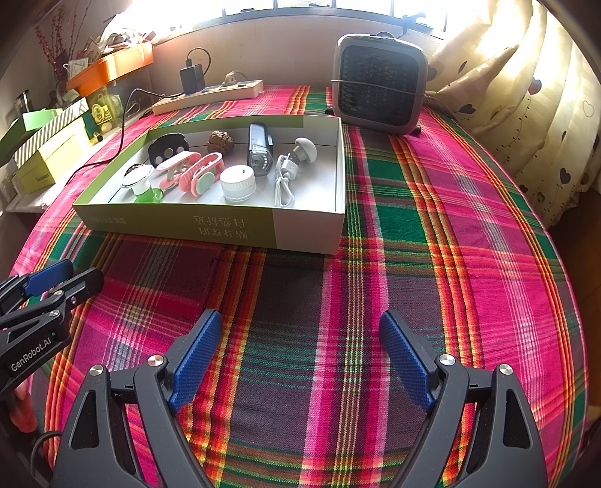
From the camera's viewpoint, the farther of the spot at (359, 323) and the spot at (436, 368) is the spot at (359, 323).
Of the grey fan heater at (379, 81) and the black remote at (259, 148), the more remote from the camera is the grey fan heater.
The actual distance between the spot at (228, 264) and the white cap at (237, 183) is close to 0.062 meters.
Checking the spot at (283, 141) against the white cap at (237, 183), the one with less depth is the white cap at (237, 183).
